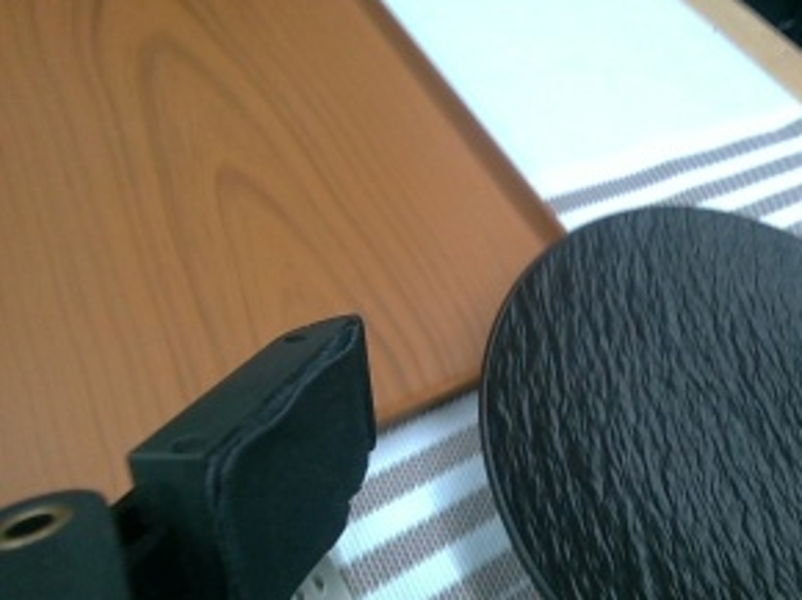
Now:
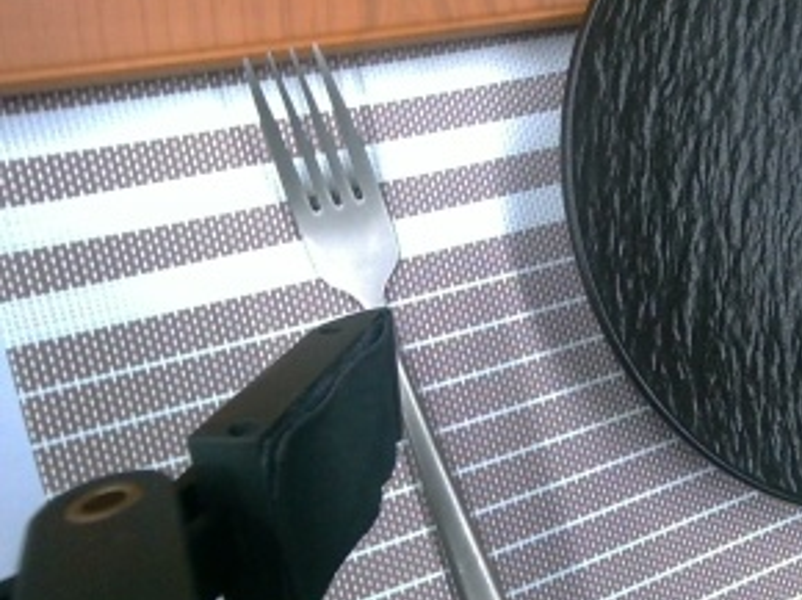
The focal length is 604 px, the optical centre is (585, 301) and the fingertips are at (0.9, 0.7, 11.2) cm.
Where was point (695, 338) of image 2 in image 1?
out of view
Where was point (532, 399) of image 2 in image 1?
out of view
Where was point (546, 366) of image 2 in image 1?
out of view
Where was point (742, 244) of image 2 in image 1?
[673, 511]
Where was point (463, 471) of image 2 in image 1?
out of view
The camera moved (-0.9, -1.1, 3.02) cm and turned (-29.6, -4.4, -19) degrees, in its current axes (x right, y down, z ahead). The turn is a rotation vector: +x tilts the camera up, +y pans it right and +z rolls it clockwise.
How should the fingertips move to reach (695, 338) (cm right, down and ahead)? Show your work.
In image 1: out of view, so can't triangulate
Depth ≈ 17.7 cm
Right of the camera = (x − centre x) × depth / focal length = (695 − 585) × 17.7 / 604 = 3.2 cm
Down from the camera = (y − centre y) × depth / focal length = (338 − 301) × 17.7 / 604 = 1.1 cm
Offset = (right, down, depth) − fingertips = (3.2, 1.1, 17.7) − (0.9, 0.7, 11.2) = (2.3, 0.4, 6.5) cm
If I closed now, would that point be between the fingertips? no
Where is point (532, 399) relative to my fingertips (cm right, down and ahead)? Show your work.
In image 1: out of view, so can't triangulate
Depth ≈ 18.1 cm
Right of the camera = (x − centre x) × depth / focal length = (532 − 585) × 18.1 / 604 = -1.6 cm
Down from the camera = (y − centre y) × depth / focal length = (399 − 301) × 18.1 / 604 = 2.9 cm
Offset = (right, down, depth) − fingertips = (-1.6, 2.9, 18.1) − (0.9, 0.7, 11.2) = (-2.5, 2.2, 6.9) cm
If I closed now, would that point be between the fingertips? no
